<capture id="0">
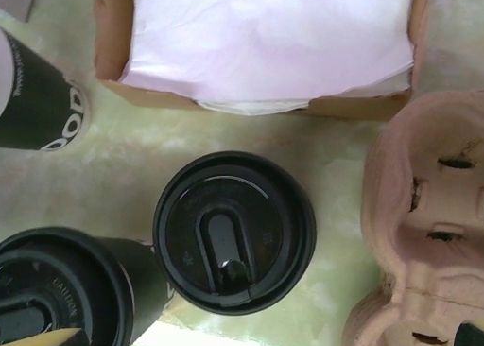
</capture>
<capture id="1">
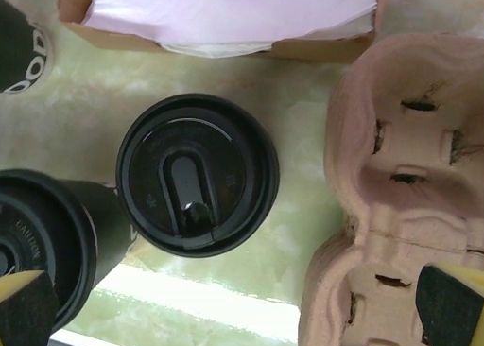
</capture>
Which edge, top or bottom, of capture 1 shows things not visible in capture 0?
bottom
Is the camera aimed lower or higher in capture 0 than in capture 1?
higher
